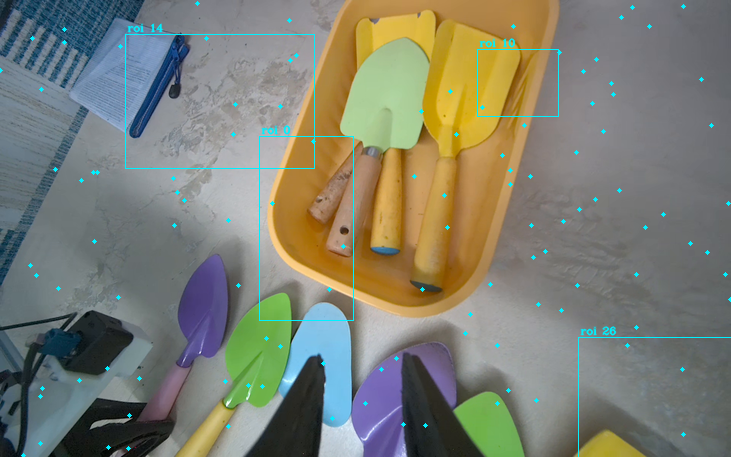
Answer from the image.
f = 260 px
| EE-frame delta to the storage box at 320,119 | left 3.9 cm, up 6.5 cm, forward 18.2 cm |
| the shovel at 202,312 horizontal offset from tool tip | left 16.7 cm |
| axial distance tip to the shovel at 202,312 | 13.8 cm |
